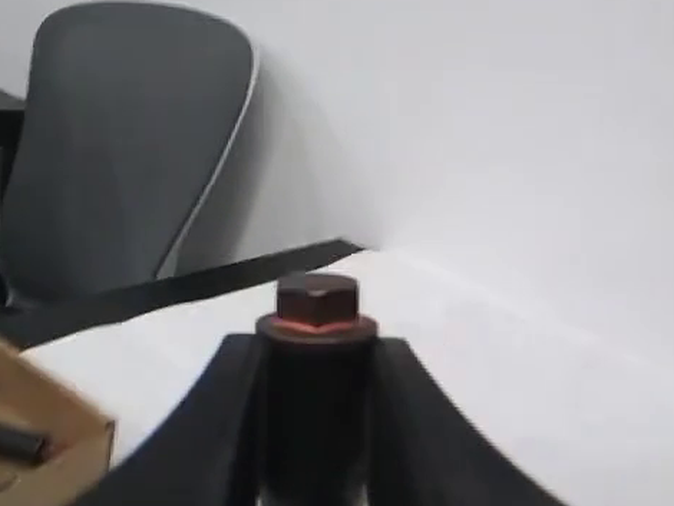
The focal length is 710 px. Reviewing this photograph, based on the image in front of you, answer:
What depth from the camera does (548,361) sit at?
0.68 m

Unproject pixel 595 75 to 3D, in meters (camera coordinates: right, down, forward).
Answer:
(0.252, -0.174, 0.696)

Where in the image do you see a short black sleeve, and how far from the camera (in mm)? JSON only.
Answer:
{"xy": [309, 462], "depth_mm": 110}

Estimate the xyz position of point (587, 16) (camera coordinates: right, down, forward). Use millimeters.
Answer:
(243, -231, 689)

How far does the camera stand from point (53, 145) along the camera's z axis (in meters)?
1.08

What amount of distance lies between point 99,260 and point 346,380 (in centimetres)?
93.6

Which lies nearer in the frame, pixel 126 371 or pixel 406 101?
pixel 126 371

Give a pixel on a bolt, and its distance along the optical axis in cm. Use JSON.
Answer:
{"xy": [316, 303], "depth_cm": 11.2}

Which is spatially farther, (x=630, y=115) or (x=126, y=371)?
(x=630, y=115)

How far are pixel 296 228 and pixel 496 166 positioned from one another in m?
0.31

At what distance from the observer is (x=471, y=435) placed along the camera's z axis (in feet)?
0.29

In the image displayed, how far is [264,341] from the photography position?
0.369 feet

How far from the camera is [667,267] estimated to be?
0.69m

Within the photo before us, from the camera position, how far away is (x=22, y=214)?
1109 mm

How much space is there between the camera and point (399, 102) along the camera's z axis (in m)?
0.84

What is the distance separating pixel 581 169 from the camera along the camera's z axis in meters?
0.72

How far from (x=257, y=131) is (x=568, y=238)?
0.45m

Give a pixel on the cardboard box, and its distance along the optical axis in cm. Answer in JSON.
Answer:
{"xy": [83, 437], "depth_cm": 42.5}

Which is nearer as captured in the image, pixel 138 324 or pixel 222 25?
pixel 138 324

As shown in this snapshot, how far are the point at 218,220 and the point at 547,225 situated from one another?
512 mm

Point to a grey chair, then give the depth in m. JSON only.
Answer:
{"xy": [126, 145], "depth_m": 0.981}
